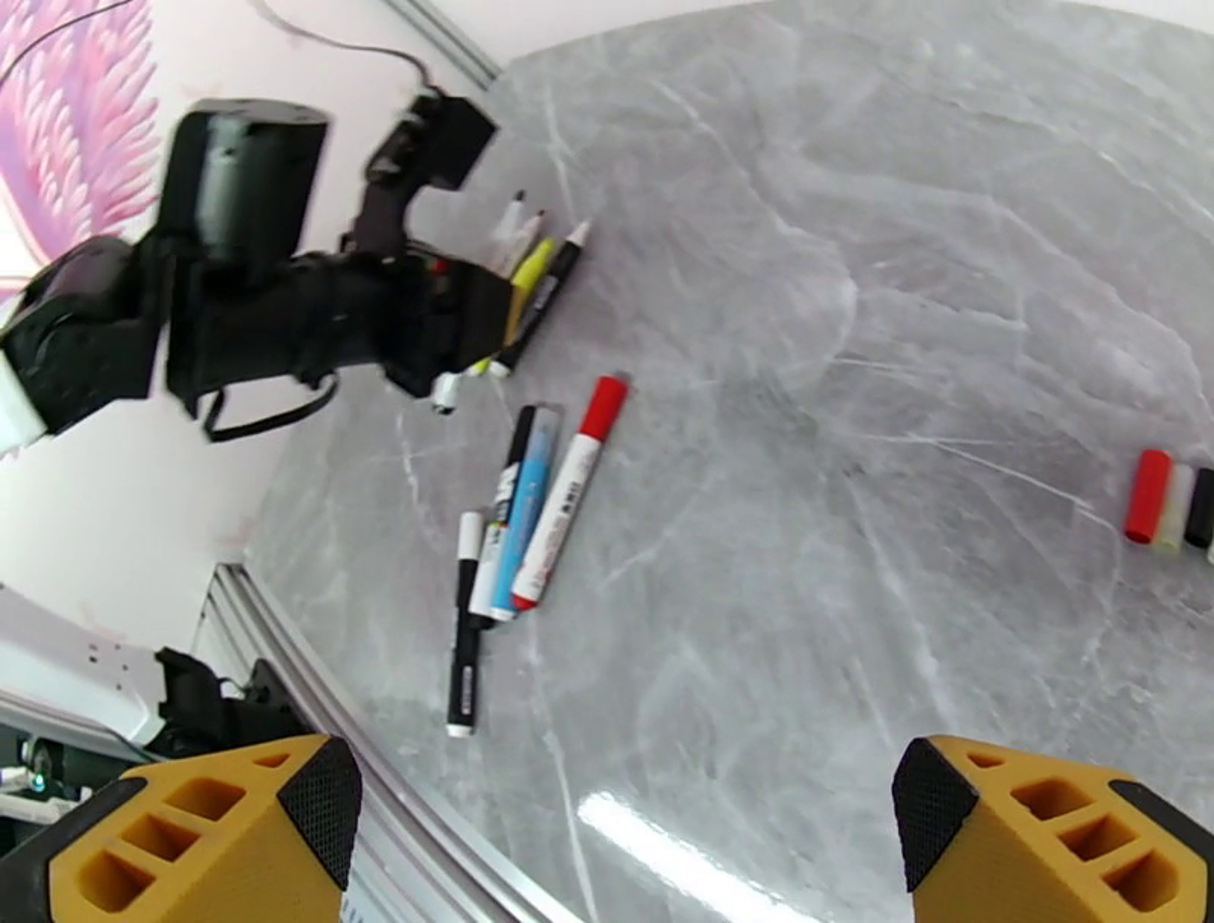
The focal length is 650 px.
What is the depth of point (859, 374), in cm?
30.8
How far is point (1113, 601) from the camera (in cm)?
20.1
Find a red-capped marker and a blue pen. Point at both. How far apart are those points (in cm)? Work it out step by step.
Red-capped marker: pixel (569, 485), depth ≈ 37.2 cm
Blue pen: pixel (528, 509), depth ≈ 38.7 cm
Offset across the image ≈ 3.0 cm
Depth offset = 38.7 - 37.2 = 1.5 cm
Total distance = sqrt(offset across the image^2 + depth offset^2) = sqrt(3.0^2 + 1.5^2) = 3.4 cm
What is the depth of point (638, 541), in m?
0.35
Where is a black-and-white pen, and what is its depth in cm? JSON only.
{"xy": [465, 636], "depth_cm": 37.6}
